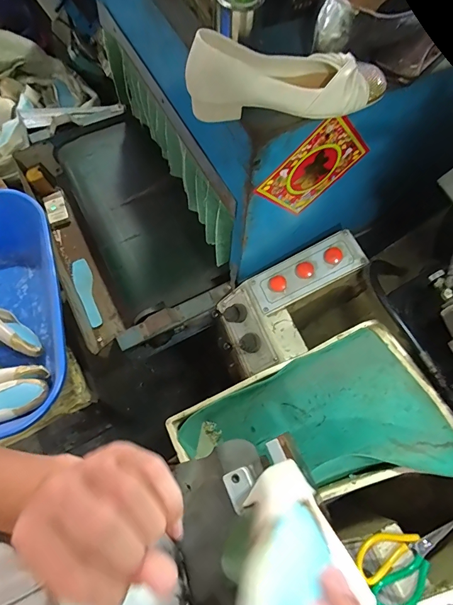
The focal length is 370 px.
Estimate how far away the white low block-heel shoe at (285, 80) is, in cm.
45.1
